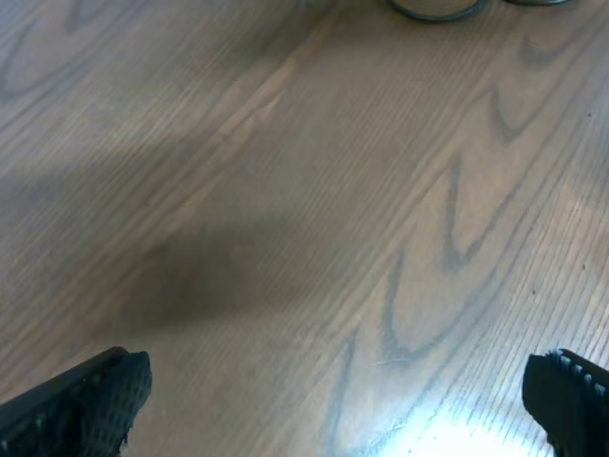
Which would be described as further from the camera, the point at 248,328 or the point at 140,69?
the point at 140,69

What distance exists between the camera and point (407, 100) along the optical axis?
1.348 feet

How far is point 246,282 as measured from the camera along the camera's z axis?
36.9cm

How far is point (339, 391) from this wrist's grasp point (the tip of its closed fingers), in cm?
26.1

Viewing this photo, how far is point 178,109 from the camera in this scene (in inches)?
16.91

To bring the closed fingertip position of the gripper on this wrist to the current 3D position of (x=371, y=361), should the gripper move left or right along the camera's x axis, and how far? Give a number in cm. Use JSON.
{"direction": "right", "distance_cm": 4.9}

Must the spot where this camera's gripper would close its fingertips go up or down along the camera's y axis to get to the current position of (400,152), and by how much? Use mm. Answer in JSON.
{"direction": "up", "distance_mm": 107}

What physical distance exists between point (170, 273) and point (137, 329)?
5.4 centimetres

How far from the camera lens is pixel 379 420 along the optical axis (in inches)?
12.82

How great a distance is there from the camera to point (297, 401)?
336 mm

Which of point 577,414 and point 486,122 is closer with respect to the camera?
point 577,414

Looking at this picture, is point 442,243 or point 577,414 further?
point 442,243

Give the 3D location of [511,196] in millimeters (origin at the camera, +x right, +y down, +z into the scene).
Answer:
(195, -30, 371)

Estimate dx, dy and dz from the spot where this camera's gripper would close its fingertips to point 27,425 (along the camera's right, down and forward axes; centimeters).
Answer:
(-5.0, -0.3, -2.8)

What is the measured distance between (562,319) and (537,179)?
13.1 centimetres

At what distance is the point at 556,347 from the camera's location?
1.080 ft

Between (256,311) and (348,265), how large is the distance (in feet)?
0.291

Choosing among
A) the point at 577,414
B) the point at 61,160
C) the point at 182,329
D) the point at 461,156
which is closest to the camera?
the point at 577,414

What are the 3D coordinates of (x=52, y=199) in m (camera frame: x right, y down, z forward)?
(-0.238, -0.027, 0.410)

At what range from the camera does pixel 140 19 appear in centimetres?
46.9

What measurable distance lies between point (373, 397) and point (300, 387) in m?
0.061

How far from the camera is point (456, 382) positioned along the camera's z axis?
1.078 ft

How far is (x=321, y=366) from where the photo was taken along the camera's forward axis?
1.122 feet

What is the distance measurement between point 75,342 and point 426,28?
459 mm

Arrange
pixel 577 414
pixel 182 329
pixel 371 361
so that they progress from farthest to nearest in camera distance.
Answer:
pixel 182 329 → pixel 371 361 → pixel 577 414

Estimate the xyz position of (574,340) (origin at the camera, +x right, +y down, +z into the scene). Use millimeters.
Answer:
(229, 95, 329)

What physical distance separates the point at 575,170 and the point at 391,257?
199mm
